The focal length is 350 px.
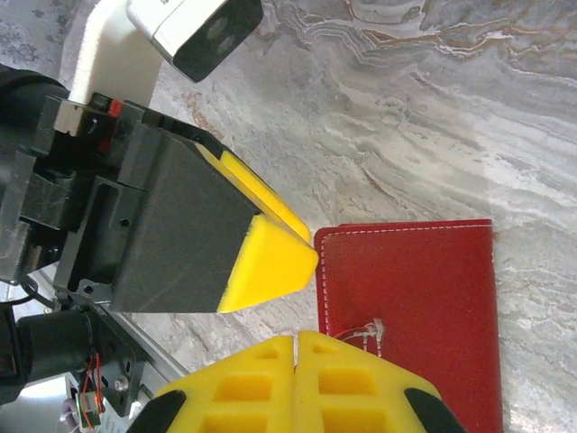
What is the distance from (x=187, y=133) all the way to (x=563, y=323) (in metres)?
0.180

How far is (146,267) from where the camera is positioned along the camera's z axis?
0.358 ft

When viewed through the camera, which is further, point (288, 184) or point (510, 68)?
point (288, 184)

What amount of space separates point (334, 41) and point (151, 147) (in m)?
0.151

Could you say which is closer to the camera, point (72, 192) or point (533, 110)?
point (72, 192)

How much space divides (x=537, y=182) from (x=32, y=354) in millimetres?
405

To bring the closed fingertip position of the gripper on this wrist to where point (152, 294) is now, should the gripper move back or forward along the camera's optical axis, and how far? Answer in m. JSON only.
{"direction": "forward", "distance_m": 0.017}

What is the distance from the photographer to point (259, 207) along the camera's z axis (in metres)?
0.112

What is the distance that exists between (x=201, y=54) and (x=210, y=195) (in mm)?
66

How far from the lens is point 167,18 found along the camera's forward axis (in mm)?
119

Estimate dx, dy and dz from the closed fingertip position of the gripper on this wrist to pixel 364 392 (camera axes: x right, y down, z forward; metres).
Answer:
(0.014, 0.000, -0.022)

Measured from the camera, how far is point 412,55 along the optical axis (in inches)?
7.20

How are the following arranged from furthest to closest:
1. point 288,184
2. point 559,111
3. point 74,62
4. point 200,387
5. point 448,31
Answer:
point 74,62, point 288,184, point 448,31, point 559,111, point 200,387

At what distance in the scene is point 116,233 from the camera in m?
0.117

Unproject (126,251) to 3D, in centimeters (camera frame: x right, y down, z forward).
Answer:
(-5.1, 1.1, 11.0)

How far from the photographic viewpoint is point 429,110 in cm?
17.7

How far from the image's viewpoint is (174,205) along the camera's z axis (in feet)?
0.350

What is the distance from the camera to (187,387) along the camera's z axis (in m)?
0.065

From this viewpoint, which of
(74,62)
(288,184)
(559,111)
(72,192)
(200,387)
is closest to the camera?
(200,387)

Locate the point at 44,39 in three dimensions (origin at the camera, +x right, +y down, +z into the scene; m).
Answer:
(-0.363, -0.263, 0.516)

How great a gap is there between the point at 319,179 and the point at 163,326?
20.0 cm

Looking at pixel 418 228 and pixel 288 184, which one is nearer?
pixel 418 228

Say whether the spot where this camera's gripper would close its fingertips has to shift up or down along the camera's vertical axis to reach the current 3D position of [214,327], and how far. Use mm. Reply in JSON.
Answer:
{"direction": "down", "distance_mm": 49}

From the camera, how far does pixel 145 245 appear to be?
10.8 cm

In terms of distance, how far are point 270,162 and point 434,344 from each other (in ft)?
0.481

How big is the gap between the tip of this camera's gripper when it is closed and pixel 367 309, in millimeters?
90

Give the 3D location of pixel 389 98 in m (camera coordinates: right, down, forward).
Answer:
(0.054, -0.064, 0.190)
